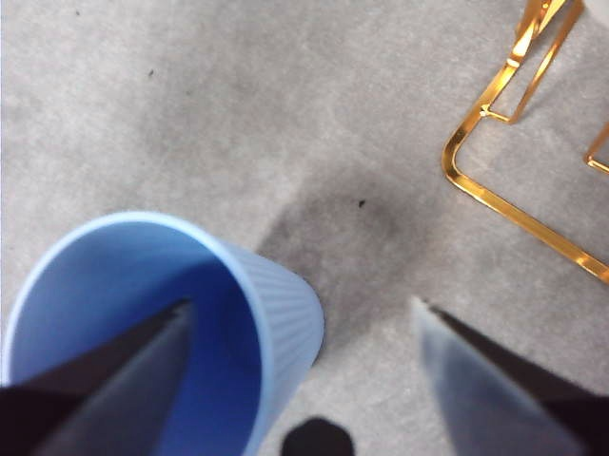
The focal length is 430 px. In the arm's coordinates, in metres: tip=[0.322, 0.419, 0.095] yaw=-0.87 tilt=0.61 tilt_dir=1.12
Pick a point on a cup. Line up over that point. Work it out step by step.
Cup: at (144, 286)
Where the gripper would land: (311, 309)
Offset right in the picture ≈ -0.069 m
Offset up in the picture ≈ 0.008 m
Picture right, in the arm's axes = (cos(yaw), sin(yaw)) = (cos(-0.87), sin(-0.87)) = (0.645, -0.764)
Picture up, in the arm's axes = (-sin(yaw), cos(yaw)) = (0.764, 0.645)
Move = offset right × picture right + offset up × picture up = -0.069 × (0.645, -0.764) + 0.008 × (0.764, 0.645) = (-0.038, 0.058) m
Target = tip + move = (0.322, 0.419) + (-0.038, 0.058) = (0.284, 0.477) m
Length of the move = √((-0.038)² + 0.058²) = 0.069 m
Lined up already (within 0.02 m)? 0.069 ≥ 0.02, so no
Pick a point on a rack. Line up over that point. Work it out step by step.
Rack: at (504, 203)
Where the gripper would land: (311, 309)
Offset right in the picture ≈ 0.068 m
Offset up in the picture ≈ 0.046 m
Picture right, in the arm's axes = (cos(yaw), sin(yaw)) = (cos(-0.87), sin(-0.87)) = (0.645, -0.764)
Picture up, in the arm's axes = (-sin(yaw), cos(yaw)) = (0.764, 0.645)
Move = offset right × picture right + offset up × picture up = 0.068 × (0.645, -0.764) + 0.046 × (0.764, 0.645) = (0.079, -0.022) m
Target = tip + move = (0.322, 0.419) + (0.079, -0.022) = (0.401, 0.397) m
Length of the move = √(0.079² + (-0.022)²) = 0.082 m
Lined up already (within 0.02 m)? 0.082 ≥ 0.02, so no
